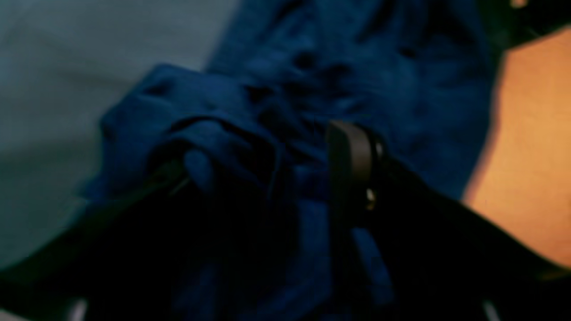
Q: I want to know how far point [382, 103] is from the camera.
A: ~17 cm.
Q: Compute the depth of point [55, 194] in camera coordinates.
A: ~16 cm.
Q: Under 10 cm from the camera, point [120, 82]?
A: No.
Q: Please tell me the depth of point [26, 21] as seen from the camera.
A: ~16 cm.
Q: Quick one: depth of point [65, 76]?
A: ~16 cm.
